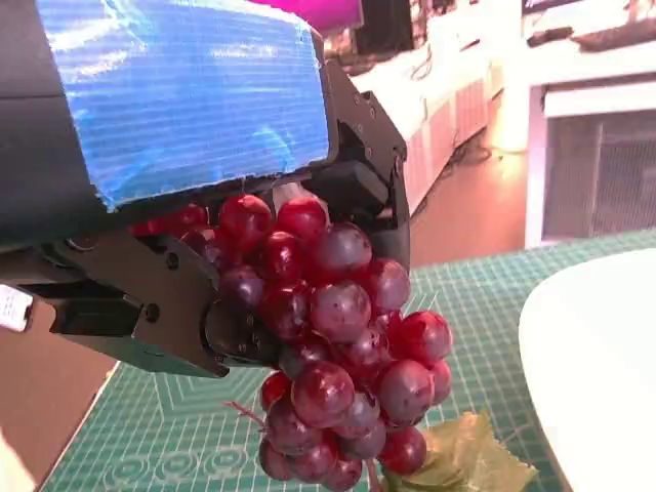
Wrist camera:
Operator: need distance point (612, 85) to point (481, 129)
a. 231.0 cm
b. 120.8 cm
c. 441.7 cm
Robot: a
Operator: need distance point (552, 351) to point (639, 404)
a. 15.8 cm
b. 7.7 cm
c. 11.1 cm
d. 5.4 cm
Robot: d
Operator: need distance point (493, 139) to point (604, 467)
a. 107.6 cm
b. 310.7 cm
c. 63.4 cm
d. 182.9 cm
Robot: b
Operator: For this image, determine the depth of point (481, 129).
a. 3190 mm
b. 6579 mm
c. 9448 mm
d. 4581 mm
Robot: a
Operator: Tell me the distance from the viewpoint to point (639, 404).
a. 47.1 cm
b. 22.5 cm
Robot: b
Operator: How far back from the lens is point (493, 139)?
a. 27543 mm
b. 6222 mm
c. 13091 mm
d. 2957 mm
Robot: d
